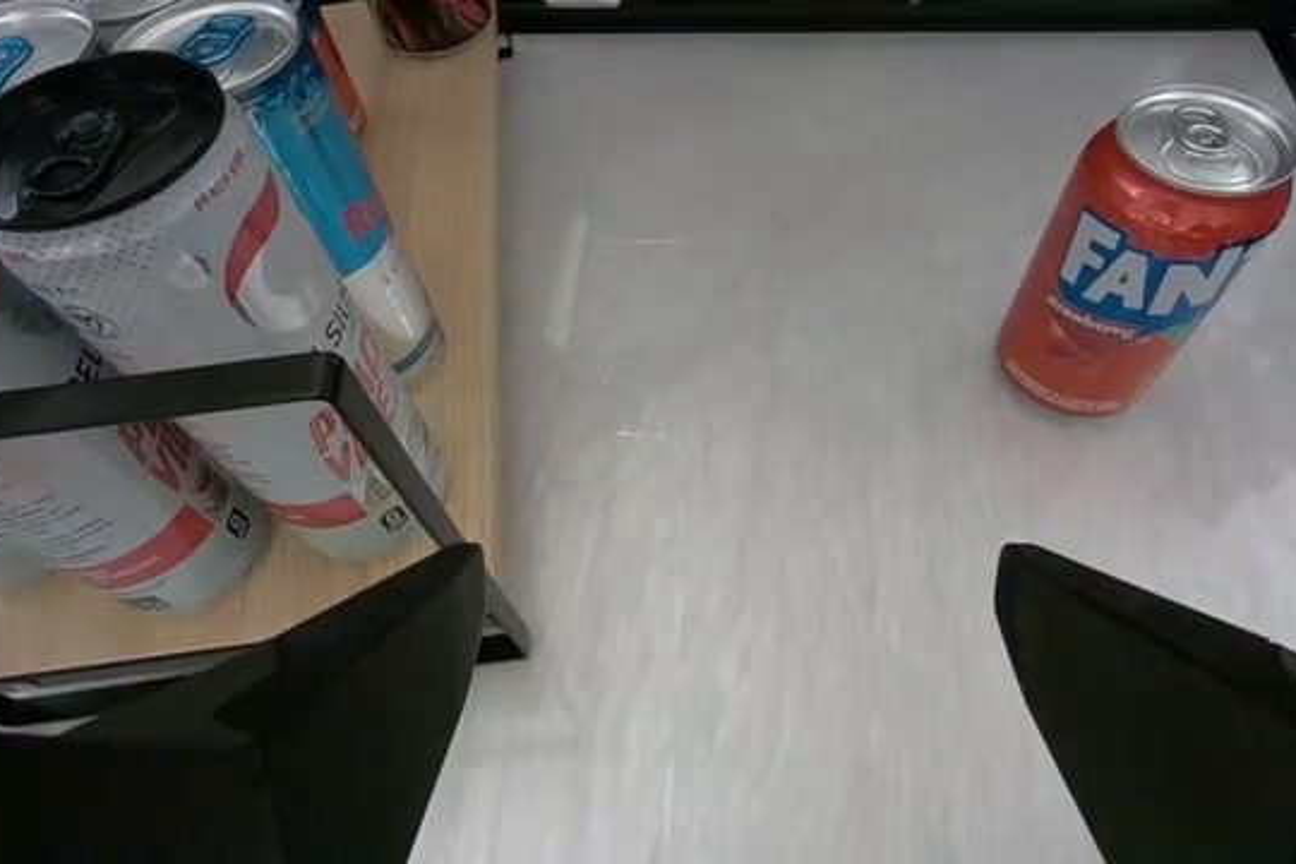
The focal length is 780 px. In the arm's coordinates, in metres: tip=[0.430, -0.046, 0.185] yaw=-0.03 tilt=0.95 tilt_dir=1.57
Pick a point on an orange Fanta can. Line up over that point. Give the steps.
Orange Fanta can: pixel (1136, 253)
Spot straight below the gripper: (718, 808)
Offset right in the image ≈ 0.144 m
Offset up in the image ≈ 0.150 m
Image right, in the arm's axes = (cos(yaw), sin(yaw)) = (cos(-0.03), sin(-0.03)) = (1.000, -0.030)
Image up, in the arm's axes = (-sin(yaw), cos(yaw)) = (0.030, 1.000)
Move = offset right * image right + offset up * image up = 0.144 * (1.000, -0.030) + 0.150 * (0.030, 1.000) = (0.148, 0.146) m
Target = tip + move = (0.430, -0.046) + (0.148, 0.146) = (0.578, 0.100) m
Length of the move = sqrt(0.148^2 + 0.146^2) = 0.208 m
Lined up to begin with (within 0.02 m)? 0.208 >= 0.02, so no
